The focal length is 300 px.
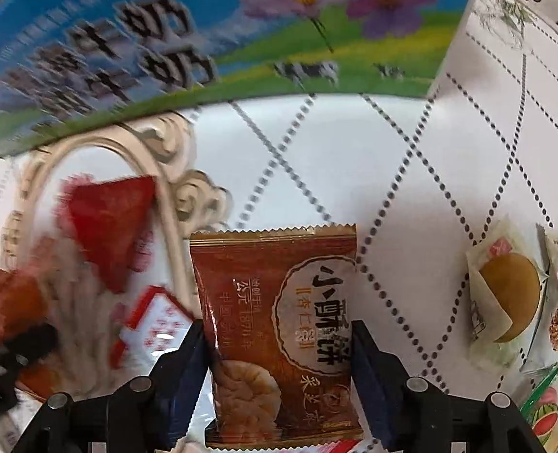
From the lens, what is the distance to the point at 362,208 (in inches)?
4.21

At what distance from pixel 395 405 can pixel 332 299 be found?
0.041m

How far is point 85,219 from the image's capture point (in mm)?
131

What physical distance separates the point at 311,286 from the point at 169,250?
2.46 inches

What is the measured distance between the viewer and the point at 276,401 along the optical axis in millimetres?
92

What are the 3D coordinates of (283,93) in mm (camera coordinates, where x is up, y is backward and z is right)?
(62, -129, 2)

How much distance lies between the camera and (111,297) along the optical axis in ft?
0.397

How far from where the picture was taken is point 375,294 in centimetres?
10.0

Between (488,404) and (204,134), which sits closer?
(488,404)

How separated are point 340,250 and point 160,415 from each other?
0.073 meters

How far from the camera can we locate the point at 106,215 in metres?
0.129

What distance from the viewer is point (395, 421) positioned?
0.195 feet

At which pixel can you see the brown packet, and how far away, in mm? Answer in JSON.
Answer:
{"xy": [282, 331], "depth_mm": 94}

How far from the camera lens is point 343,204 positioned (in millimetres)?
108

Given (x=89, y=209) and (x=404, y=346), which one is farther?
(x=89, y=209)

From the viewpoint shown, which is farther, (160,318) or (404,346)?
(160,318)

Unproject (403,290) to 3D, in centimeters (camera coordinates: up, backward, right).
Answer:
(-2.2, -9.9, 4.5)

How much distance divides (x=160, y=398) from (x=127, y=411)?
0.036 feet
